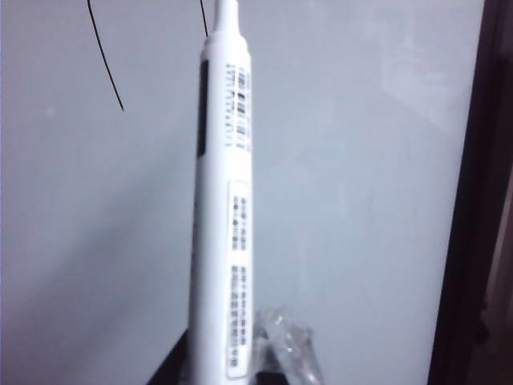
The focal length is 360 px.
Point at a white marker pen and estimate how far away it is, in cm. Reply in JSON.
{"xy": [220, 336], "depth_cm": 7.6}
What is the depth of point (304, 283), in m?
0.40
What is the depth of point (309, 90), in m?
0.31
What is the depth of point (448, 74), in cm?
30.6
